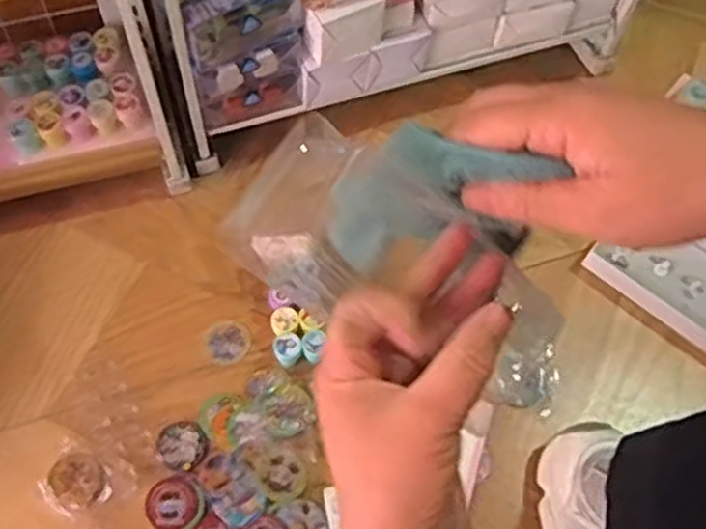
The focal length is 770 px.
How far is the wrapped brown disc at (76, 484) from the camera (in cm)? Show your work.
Opposite edges: (46, 479), (108, 479)
Real size ≈ 5.6 cm
Size in pixels = 108 − 46 = 62 px
Distance from the camera = focal length × real size ÷ size in pixels = 770 × 5.6 ÷ 62 = 69.5 cm
